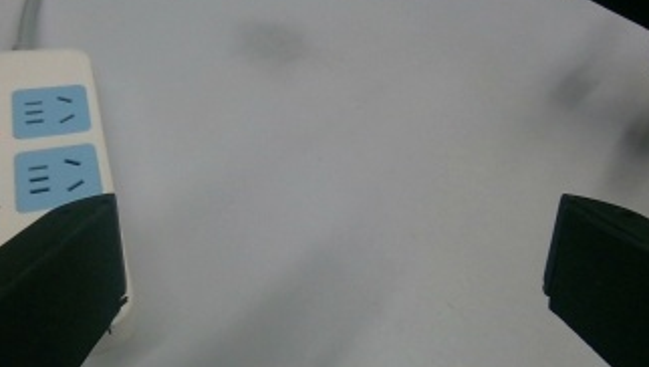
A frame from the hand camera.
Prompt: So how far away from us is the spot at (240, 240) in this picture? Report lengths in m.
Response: 0.229 metres

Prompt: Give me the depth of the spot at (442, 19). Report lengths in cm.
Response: 41.8 centimetres

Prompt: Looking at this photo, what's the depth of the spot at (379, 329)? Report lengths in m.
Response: 0.221 metres

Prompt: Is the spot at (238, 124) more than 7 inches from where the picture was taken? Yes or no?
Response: yes

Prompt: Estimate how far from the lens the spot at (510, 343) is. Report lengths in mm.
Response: 236 millimetres

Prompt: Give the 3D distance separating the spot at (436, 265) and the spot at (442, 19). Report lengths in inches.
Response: 10.4 inches

